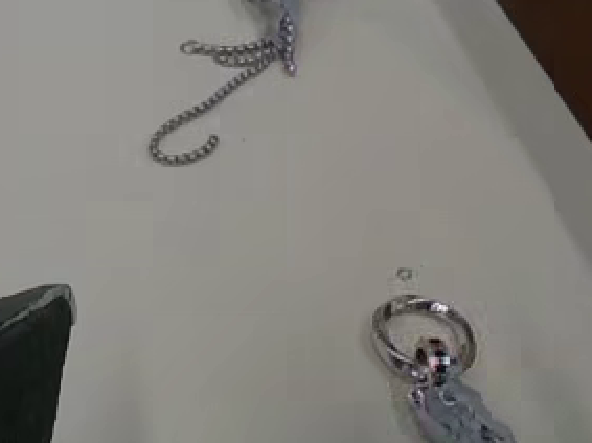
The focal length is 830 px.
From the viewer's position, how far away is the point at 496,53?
0.239 metres

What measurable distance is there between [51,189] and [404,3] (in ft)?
0.419

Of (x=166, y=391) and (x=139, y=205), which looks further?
(x=139, y=205)

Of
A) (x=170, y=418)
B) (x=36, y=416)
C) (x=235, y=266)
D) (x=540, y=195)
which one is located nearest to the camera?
(x=36, y=416)

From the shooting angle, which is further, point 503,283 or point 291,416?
point 503,283

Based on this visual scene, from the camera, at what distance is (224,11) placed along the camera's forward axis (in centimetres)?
23.8

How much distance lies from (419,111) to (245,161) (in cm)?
5.1

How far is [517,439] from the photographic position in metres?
0.148

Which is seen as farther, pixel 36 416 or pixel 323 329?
pixel 323 329

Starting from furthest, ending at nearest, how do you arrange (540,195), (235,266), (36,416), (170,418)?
(540,195) > (235,266) > (170,418) > (36,416)

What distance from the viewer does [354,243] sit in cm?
17.9

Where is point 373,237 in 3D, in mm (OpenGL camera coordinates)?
(17, -4, -181)

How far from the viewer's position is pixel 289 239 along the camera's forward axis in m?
0.178

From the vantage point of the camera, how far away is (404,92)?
8.70 inches

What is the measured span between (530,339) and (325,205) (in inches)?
2.09

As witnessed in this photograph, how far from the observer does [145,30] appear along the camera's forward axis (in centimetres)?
22.7

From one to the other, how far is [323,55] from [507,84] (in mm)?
51

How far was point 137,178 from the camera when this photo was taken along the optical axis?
0.185 metres

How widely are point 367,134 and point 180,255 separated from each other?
0.062 meters

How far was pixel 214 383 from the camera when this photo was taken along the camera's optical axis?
0.150 meters

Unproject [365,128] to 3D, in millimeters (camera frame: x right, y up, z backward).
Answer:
(17, 23, -208)

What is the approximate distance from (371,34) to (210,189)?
0.082 metres

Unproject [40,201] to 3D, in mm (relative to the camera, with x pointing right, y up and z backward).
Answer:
(-55, 4, -177)
